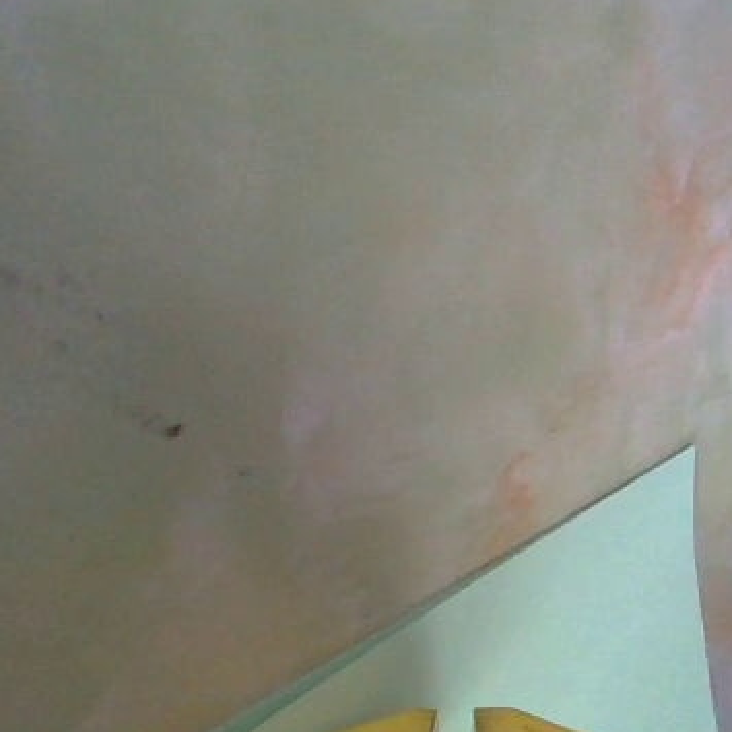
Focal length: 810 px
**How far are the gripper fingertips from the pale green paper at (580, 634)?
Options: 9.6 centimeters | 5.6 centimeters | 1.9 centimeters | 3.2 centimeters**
3.2 centimeters

